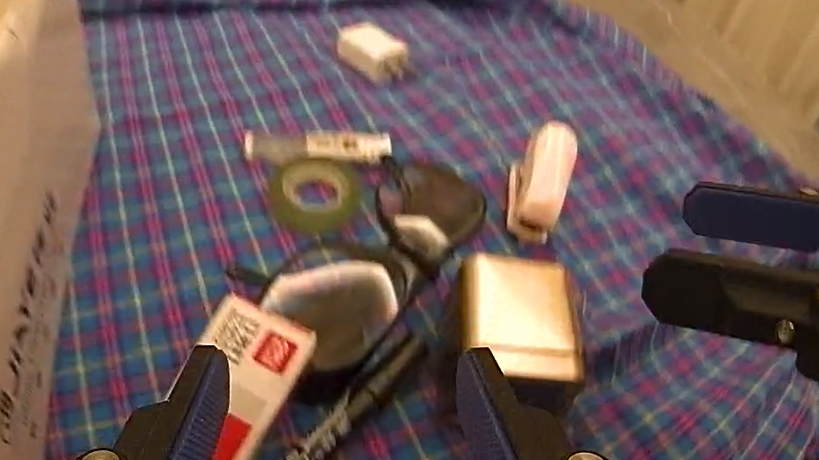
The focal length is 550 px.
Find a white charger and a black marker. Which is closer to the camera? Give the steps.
White charger: at (374, 52), depth: about 34.4 cm
Black marker: at (317, 454), depth: about 17.9 cm
Depths: 17.9 < 34.4
Closer: black marker
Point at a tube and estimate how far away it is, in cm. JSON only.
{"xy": [317, 144], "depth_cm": 29.2}
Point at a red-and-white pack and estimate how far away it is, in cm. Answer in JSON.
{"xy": [246, 382], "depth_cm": 17.7}
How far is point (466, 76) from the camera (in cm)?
36.5
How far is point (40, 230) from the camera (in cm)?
19.3
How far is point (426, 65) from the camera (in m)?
0.361
